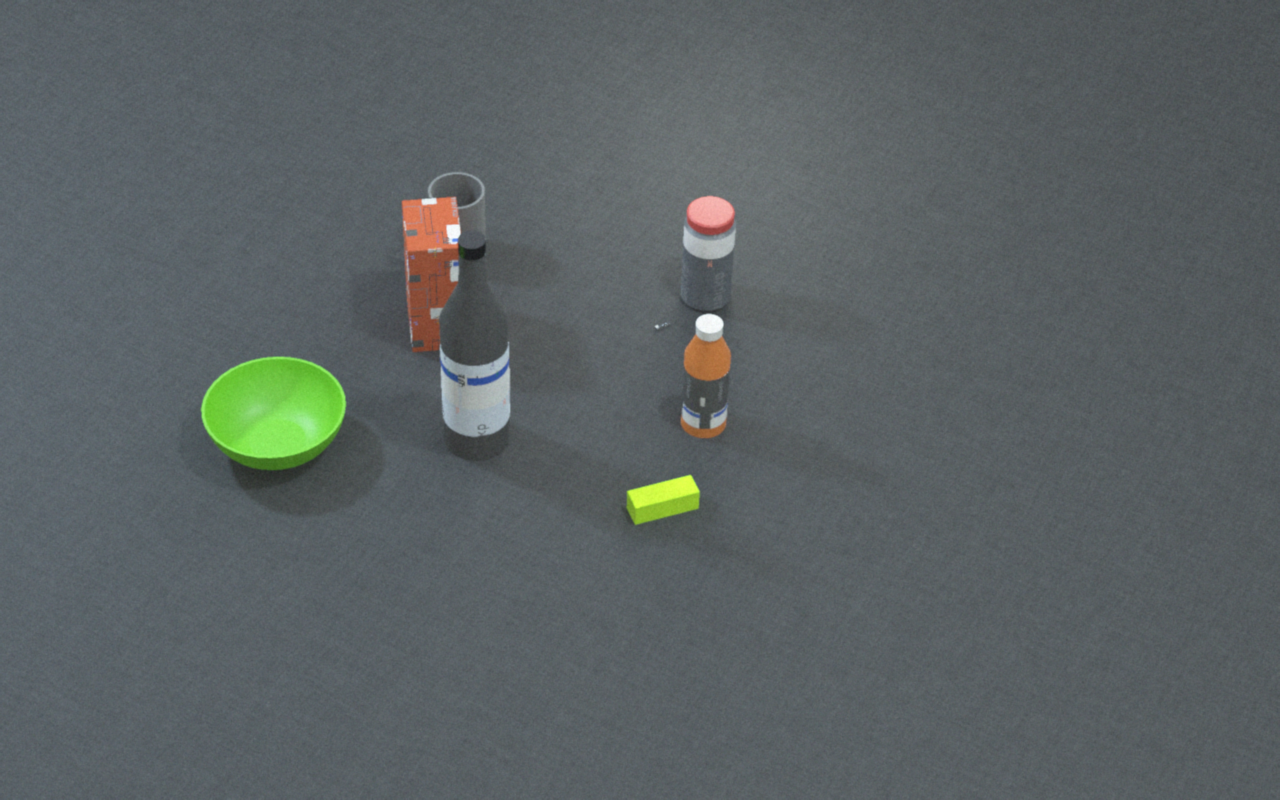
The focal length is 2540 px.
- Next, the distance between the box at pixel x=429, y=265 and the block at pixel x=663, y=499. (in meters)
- Around 0.39 m, point to point.
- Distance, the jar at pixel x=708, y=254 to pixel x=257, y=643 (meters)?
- Looks like 0.72 m.
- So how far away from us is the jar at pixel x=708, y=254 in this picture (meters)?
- I'd estimate 3.01 m.
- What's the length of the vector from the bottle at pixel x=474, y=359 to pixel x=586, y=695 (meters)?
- Straight line: 0.39 m.
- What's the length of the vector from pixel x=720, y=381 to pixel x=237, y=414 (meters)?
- Roughly 0.56 m.
